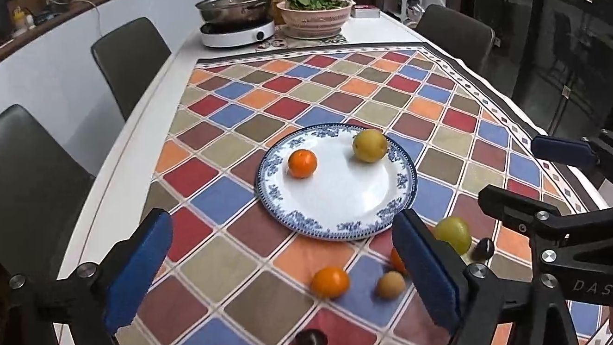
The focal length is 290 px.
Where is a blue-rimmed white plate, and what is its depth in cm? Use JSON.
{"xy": [350, 199], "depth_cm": 35.3}
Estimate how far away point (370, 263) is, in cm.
27.8
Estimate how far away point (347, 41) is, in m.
0.85
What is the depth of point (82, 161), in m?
0.97
